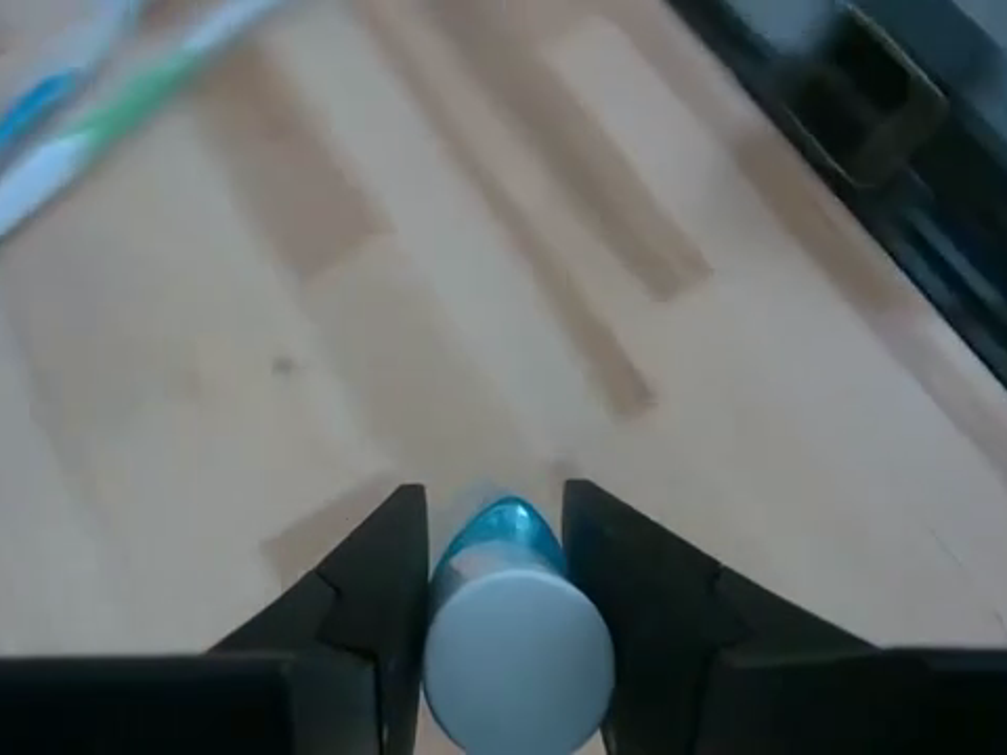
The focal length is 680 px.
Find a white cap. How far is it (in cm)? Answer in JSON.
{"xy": [519, 653], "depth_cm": 7.7}
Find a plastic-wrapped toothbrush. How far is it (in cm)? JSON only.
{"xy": [34, 181], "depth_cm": 24.6}
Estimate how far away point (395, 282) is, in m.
0.236
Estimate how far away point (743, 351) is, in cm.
22.5
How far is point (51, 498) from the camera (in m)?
0.219
